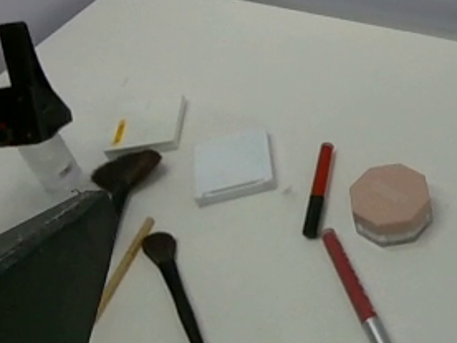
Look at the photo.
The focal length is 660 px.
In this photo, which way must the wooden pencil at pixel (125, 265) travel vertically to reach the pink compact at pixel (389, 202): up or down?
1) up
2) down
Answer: 1
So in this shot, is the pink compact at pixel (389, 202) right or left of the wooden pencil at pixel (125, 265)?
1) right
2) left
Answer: 1
